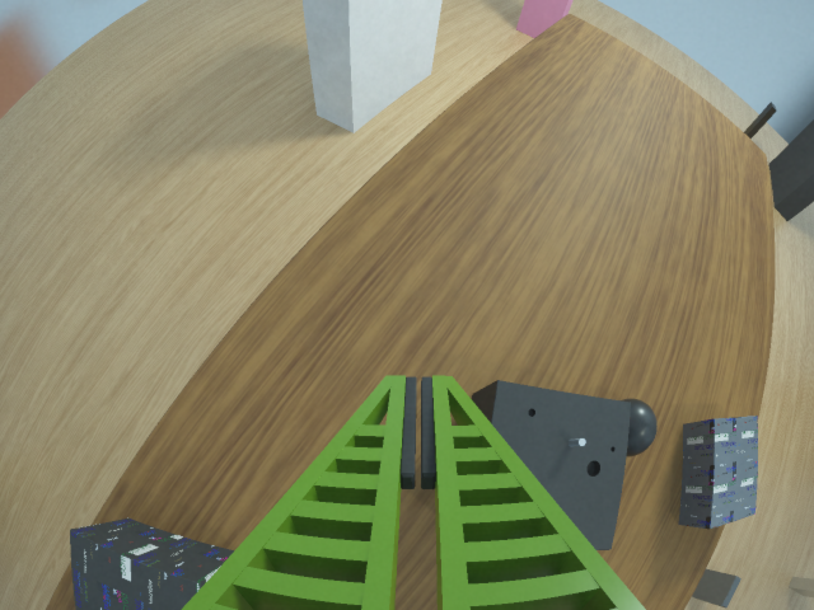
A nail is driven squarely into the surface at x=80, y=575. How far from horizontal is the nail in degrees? 90 degrees
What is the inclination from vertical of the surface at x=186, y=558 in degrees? 0 degrees
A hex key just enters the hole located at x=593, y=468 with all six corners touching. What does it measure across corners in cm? 1.3 cm
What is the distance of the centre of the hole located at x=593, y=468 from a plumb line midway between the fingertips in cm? 15.7 cm
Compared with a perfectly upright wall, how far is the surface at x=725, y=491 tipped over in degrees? 90 degrees
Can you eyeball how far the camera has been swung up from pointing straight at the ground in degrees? 21 degrees
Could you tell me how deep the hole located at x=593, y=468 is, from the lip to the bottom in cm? 0.9 cm
